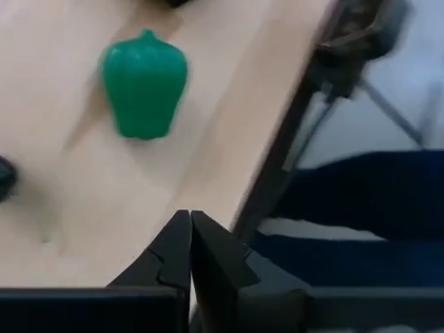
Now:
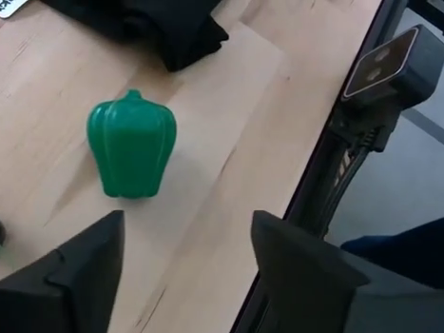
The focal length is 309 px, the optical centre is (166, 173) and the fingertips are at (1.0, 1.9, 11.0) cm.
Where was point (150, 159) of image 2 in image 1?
[168, 102]
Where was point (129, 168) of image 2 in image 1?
[148, 111]
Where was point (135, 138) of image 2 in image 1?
[157, 81]
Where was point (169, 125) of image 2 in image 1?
[186, 68]
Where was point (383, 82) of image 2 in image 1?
[357, 34]
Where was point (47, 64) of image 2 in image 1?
out of view
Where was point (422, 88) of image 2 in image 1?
[384, 41]
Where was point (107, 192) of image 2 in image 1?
[124, 133]
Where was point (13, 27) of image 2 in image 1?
out of view
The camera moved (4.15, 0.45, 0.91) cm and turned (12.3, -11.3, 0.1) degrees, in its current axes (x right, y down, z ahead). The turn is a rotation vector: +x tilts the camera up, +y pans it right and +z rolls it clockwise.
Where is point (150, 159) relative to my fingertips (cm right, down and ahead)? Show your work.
In image 1: (168, 102)
Lens distortion: small
With the camera's turn undone = (168, 102) rotated by (-12.3, 11.3, -0.1) degrees = (229, 169)
Shift in x = 229 - 150 = 79 px
Pixels from centre = 229 - 166 = 63 px
Depth = (focal length * move right - pixels from centre * move ahead) / shift = (309 * 4.15 - 63 * 0.91) / 79 = (1282.35 - 57.33) / 79 = 1225.02 / 79 = 15.5 cm
Right of the camera = (x - centre x) * depth / focal length = (150 - 166) * 15.5 / 309 = -0.8 cm
Down from the camera = (y - centre y) * depth / focal length = (159 - 173) * 15.5 / 309 = -0.7 cm
From the fingertips = (right, down, depth) - fingertips = (-0.8, -0.7, 15.5) - (1.0, 1.9, 11.0) = (-1.8, -2.6, 4.5) cm
Between the fingers? no
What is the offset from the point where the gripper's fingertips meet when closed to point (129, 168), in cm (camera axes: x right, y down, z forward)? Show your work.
In image 1: (148, 111)
Lens distortion: small
With the camera's turn undone = (148, 111) rotated by (-12.3, 11.3, -0.1) degrees = (209, 178)
Shift in x = 209 - 129 = 80 px
Pixels from centre = 209 - 166 = 43 px
Depth = (focal length * move right - pixels from centre * move ahead) / shift = (309 * 4.15 - 43 * 0.91) / 80 = (1282.35 - 39.13) / 80 = 1243.22 / 80 = 15.5 cm
Right of the camera = (x - centre x) * depth / focal length = (129 - 166) * 15.5 / 309 = -1.9 cm
Down from the camera = (y - centre y) * depth / focal length = (168 - 173) * 15.5 / 309 = -0.3 cm
From the fingertips = (right, down, depth) - fingertips = (-1.9, -0.3, 15.5) - (1.0, 1.9, 11.0) = (-2.9, -2.2, 4.5) cm
Between the fingers? no
